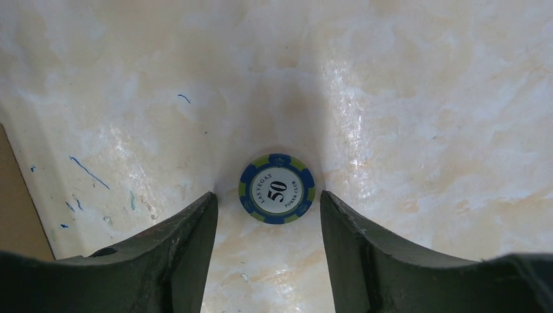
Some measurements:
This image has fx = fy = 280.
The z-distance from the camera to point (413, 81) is 13.1 centimetres.
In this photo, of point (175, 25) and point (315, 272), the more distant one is point (315, 272).
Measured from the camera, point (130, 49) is 12.7 centimetres away.
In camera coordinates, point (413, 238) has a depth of 16.0 centimetres.
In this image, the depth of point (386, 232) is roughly 9.3 centimetres.
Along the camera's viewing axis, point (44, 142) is 14.1 centimetres out.
